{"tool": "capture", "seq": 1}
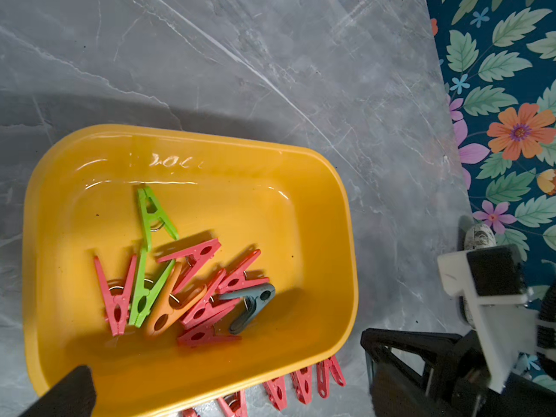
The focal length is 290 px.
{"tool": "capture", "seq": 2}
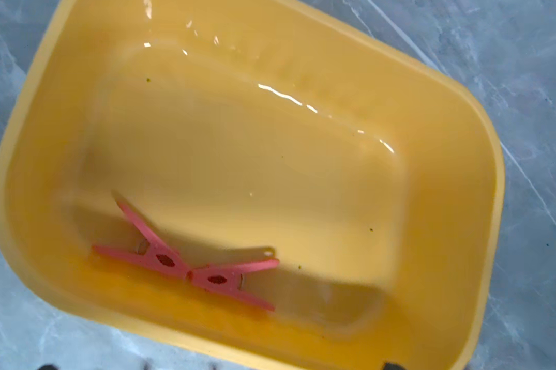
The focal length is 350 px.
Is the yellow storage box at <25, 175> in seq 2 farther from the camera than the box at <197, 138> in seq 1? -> No.
